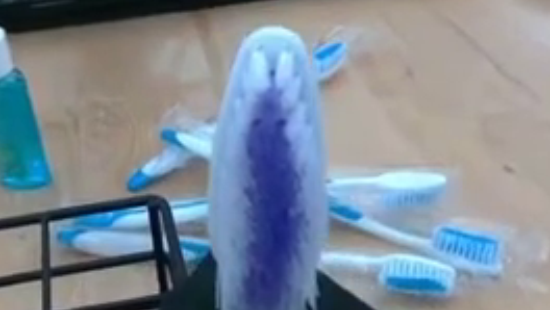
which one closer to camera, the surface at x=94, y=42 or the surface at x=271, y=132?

The surface at x=271, y=132

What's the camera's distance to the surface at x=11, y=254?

31.1 cm

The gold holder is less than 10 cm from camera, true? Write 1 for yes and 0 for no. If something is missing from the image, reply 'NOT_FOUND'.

NOT_FOUND

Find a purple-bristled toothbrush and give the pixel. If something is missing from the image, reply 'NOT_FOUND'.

x=265, y=188

